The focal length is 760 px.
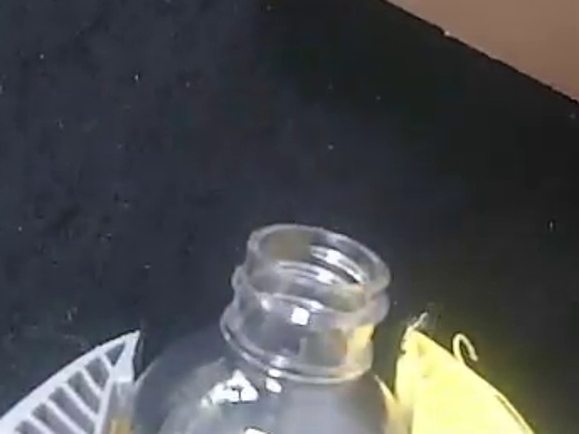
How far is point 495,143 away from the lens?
0.558ft

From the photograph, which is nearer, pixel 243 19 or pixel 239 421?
pixel 239 421

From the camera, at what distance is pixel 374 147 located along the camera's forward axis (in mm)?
167

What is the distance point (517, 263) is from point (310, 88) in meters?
0.059

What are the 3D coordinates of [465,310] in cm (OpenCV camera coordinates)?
(3.8, 2.0, 16.7)

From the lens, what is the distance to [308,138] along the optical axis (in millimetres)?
166

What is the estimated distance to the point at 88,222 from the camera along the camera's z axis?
159mm

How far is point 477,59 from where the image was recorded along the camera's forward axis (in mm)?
171

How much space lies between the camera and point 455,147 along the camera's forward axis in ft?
0.555

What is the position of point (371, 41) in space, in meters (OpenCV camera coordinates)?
(0.018, -0.038, 0.169)

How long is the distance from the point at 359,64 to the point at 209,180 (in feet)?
0.135

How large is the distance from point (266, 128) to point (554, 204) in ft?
0.213

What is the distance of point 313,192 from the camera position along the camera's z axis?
0.540 feet

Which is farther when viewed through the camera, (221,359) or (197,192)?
(197,192)

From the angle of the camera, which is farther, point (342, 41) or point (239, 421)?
point (342, 41)

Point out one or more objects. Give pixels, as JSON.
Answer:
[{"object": "clear bottle", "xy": [298, 364]}]

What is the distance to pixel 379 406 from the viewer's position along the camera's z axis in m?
0.116

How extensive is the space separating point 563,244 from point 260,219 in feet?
0.218
